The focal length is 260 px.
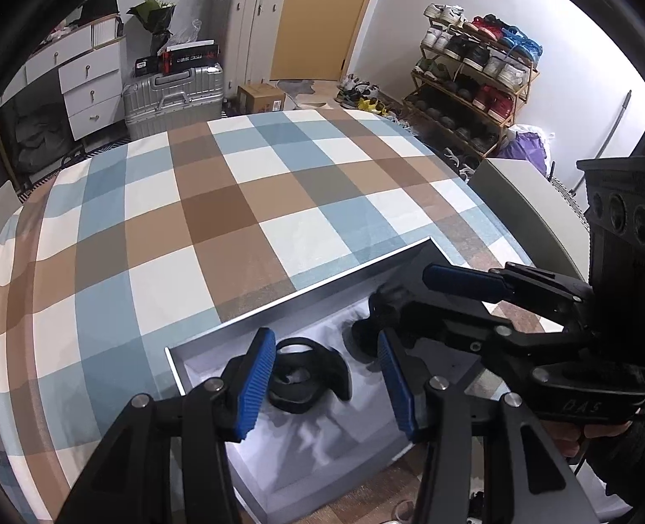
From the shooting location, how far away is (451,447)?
0.153 feet

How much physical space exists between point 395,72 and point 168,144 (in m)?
1.992

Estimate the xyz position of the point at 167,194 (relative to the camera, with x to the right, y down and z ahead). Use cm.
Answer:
(-16.4, -7.3, 23.3)

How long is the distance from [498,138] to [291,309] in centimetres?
149.2

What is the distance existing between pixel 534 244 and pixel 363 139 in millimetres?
337

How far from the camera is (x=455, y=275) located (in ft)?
0.476

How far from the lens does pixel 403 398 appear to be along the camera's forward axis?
0.072 metres

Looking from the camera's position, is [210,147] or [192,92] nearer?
[210,147]

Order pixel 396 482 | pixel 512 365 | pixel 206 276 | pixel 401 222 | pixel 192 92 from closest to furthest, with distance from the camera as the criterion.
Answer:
pixel 512 365 < pixel 396 482 < pixel 206 276 < pixel 401 222 < pixel 192 92

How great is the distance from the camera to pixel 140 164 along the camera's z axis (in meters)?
0.253

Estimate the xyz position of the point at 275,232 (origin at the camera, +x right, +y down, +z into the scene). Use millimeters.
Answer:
(-43, -27, 233)

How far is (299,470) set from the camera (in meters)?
0.125

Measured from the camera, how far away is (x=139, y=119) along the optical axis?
0.798 m

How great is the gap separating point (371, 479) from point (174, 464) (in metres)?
0.133

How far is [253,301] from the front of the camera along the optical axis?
190 millimetres

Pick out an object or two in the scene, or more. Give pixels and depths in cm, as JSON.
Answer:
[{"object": "checked cloth", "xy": [225, 211], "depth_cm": 23.5}, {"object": "shallow grey box", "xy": [309, 298], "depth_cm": 14.2}]

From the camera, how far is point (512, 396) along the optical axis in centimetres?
5.9

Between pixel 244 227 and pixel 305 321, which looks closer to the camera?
pixel 305 321
